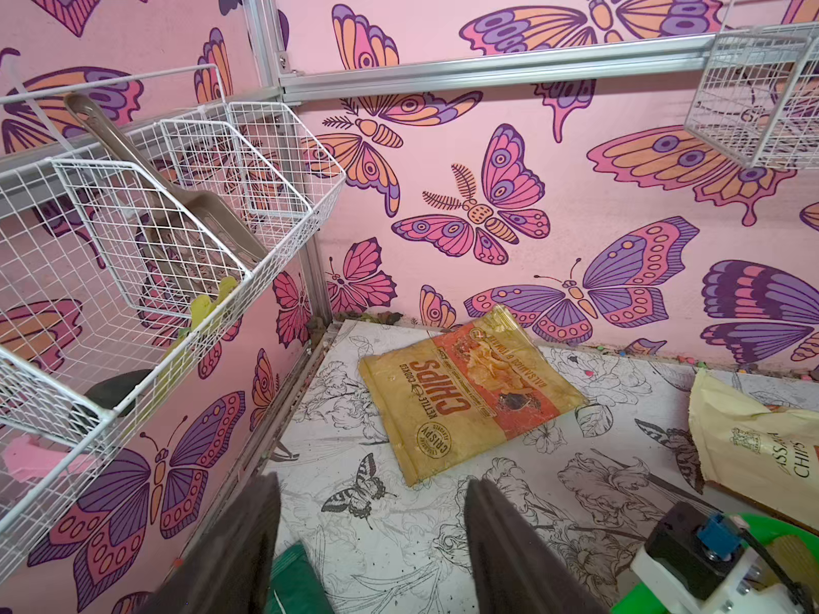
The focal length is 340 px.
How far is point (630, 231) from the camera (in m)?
0.485
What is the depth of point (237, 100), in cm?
43.3
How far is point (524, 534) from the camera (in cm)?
7.2
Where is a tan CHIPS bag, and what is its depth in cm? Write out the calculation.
Location: (466, 389)
Edges: (384, 423), (538, 351)
Span in the image = √((538 - 384)² + (423 - 351)²) = 170 px
Real span ≈ 27.7 cm
Depth = focal length · real span / span in the image = 340 · 27.7 / 170 = 55.4 cm
